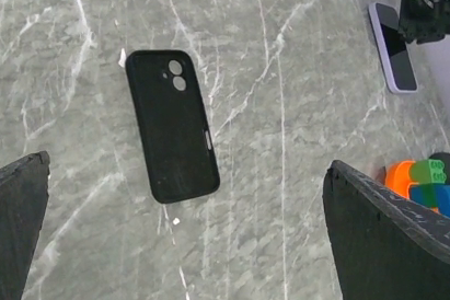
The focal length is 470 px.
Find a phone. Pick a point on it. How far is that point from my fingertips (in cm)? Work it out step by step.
Where the fingertips would meet: pixel (185, 167), depth ≈ 14.9 cm
Phone: pixel (181, 163), depth ≈ 46.6 cm
Forward = object depth − fingertip depth = 46.6 − 14.9 = 31.7 cm
Right of the fingertips ≈ -1.7 cm
Down from the fingertips ≈ 3.4 cm
Total distance = √(forward² + right² + down²) = √(31.7² + (-1.7)² + 3.4²) = 31.9 cm
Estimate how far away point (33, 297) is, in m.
0.358
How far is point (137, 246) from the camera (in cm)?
41.8
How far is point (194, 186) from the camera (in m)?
0.467
